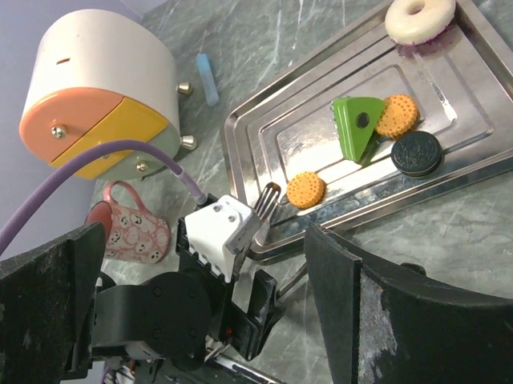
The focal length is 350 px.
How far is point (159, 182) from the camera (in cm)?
66.2
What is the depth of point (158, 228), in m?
0.578
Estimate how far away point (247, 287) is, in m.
0.458
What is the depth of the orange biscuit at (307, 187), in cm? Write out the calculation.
Actual span ≈ 4.7 cm
Opposite edges: (291, 204), (318, 176)
Span in pixels = √((318 − 291)² + (204 − 176)²) = 39 px
Distance from the camera = focal length × actual span ÷ span in pixels = 350 × 4.7 ÷ 39 = 42.2 cm
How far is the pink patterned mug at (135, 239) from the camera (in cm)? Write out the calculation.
Actual span ≈ 13.5 cm
Opposite edges: (99, 201), (156, 261)
Span in pixels = √((156 − 99)² + (261 − 201)²) = 83 px
Distance from the camera = focal length × actual span ÷ span in pixels = 350 × 13.5 ÷ 83 = 56.9 cm
